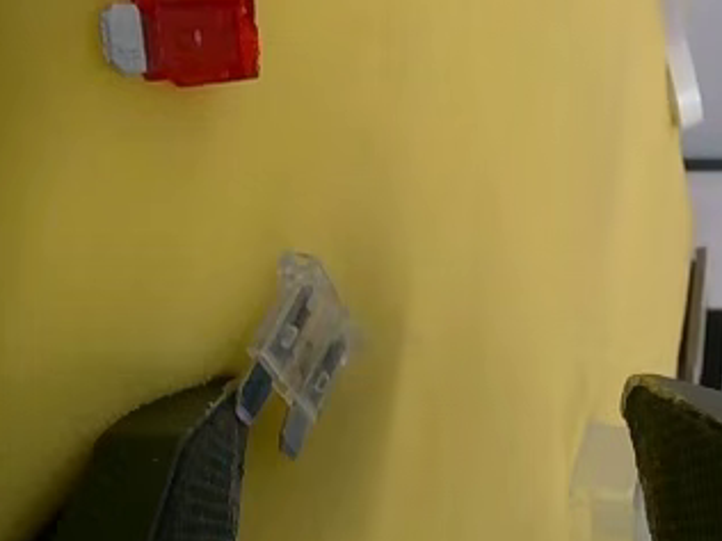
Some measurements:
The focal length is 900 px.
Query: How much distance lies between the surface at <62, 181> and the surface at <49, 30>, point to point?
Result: 12 mm.
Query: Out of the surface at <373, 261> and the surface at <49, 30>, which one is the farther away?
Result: The surface at <373, 261>.
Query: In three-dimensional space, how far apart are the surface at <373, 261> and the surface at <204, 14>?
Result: 52 mm.
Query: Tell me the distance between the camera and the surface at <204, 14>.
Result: 83 mm.
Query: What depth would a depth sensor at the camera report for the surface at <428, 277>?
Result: 141 mm.
